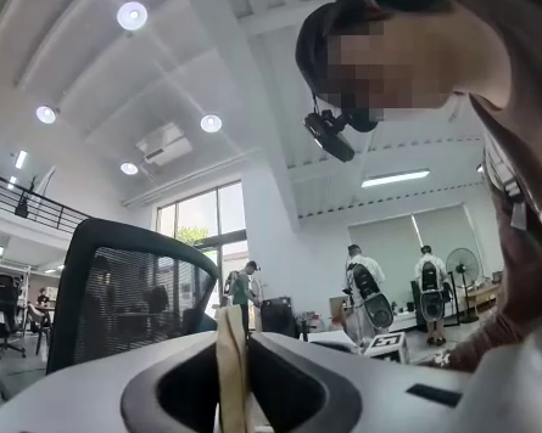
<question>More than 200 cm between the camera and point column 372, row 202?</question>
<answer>Yes</answer>
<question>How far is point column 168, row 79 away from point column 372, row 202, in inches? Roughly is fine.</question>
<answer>Roughly 219 in in a straight line.</answer>
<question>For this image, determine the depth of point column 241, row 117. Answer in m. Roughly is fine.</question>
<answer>Depth: 4.57 m.</answer>
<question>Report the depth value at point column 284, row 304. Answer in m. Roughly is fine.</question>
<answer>3.16 m or so.</answer>
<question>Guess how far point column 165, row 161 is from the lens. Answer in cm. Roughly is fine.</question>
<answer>The depth is 512 cm.</answer>
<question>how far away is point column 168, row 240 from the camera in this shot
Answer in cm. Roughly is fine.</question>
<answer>Its depth is about 32 cm.</answer>
